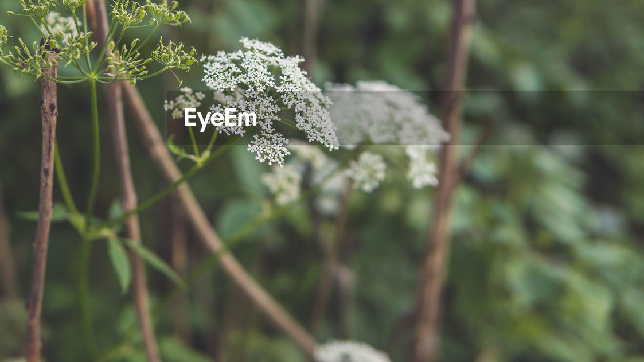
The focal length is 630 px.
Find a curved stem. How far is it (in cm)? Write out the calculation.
Pixel: (95, 153)
Endpoints: (89, 222), (95, 81)
Apparent size = √((95 − 89)² + (222 − 81)²) = 141 px
True size ≈ 5.6 cm
Distance = focal length × true size / apparent size = 630 × 5.6 / 141 = 25.0 cm
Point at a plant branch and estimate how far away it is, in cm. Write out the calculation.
Pixel: (43, 215)
Endpoints: (32, 361), (56, 65)
Apparent size = √((56 − 32)² + (361 − 65)²) = 297 px
True size ≈ 11.5 cm
Distance = focal length × true size / apparent size = 630 × 11.5 / 297 = 24.4 cm
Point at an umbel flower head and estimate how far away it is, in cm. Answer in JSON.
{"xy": [74, 37], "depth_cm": 23.4}
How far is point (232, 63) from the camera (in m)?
0.22
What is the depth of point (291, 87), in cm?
22.2
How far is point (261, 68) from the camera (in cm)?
22.4
